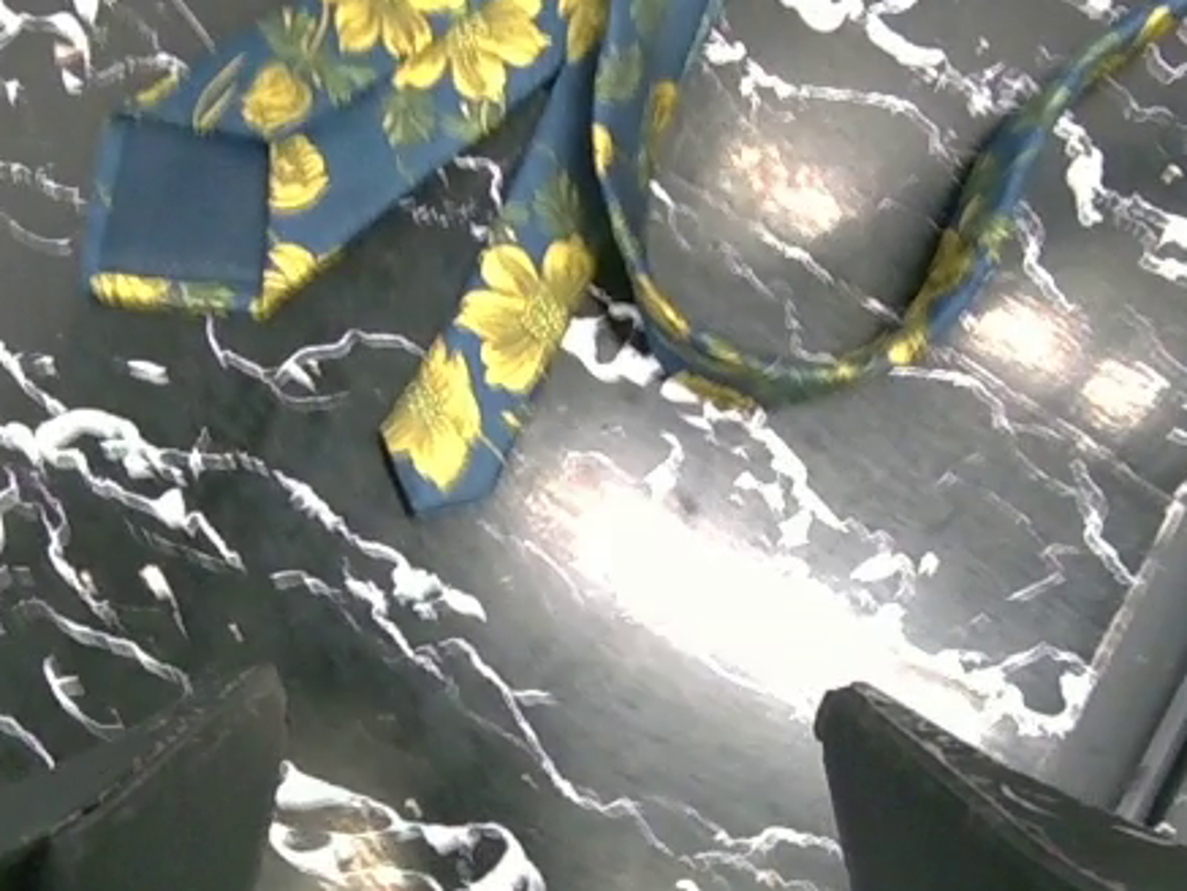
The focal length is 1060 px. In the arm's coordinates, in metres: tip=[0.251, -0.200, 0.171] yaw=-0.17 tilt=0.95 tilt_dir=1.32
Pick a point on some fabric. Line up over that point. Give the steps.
Fabric: pixel (251, 164)
Where the gripper would land: (502, 678)
Gap right in the picture ≈ -0.075 m
Gap up in the picture ≈ 0.146 m
Picture right, in the arm's axes = (cos(yaw), sin(yaw)) = (cos(-0.17), sin(-0.17)) = (0.986, -0.169)
Picture up, in the arm's axes = (-sin(yaw), cos(yaw)) = (0.169, 0.986)
Move = gap right · picture right + gap up · picture up = -0.075 · (0.986, -0.169) + 0.146 · (0.169, 0.986) = (-0.049, 0.157) m
New position = tip + move = (0.251, -0.200) + (-0.049, 0.157) = (0.202, -0.043) m
Distance to move = √((-0.049)² + 0.157²) = 0.164 m
Lined up already (within 0.02 m)? 0.164 ≥ 0.02, so no
